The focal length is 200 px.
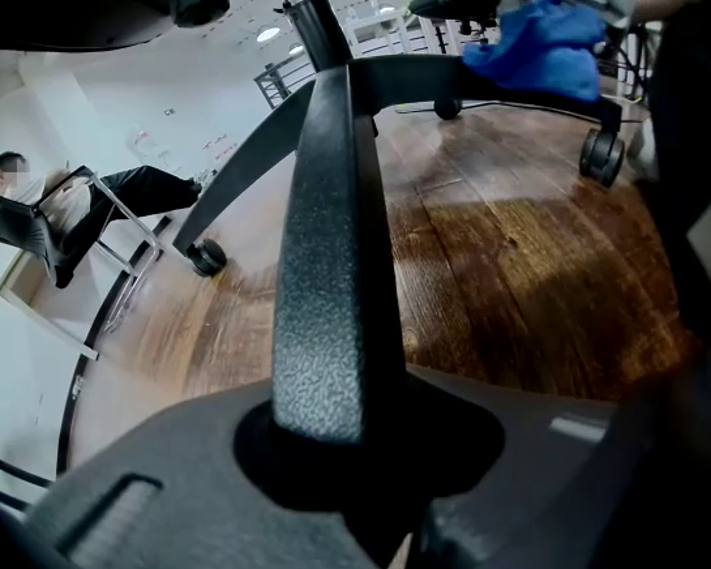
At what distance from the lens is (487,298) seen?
13.1 centimetres

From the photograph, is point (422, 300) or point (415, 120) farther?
point (415, 120)

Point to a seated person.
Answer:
[65, 209]

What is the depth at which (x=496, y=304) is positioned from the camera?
0.126 metres

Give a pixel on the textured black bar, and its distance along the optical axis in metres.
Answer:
[328,268], 0.068 metres

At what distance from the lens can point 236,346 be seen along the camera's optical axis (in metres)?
0.206

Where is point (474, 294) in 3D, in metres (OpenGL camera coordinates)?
(0.091, -0.009, -0.137)

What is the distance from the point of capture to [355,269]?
0.065 metres

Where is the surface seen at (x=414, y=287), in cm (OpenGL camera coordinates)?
(5.0, -0.3, -16.2)

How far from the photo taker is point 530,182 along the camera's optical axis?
0.167 m

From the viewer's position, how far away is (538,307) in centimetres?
11.0

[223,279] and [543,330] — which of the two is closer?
[543,330]

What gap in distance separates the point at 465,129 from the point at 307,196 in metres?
0.413

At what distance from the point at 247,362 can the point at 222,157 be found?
3.859m

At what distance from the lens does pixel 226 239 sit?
40.1 cm

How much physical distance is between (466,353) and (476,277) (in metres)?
0.062

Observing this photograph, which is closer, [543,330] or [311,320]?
[311,320]

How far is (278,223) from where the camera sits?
0.327 metres

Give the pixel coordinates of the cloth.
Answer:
[542,54]
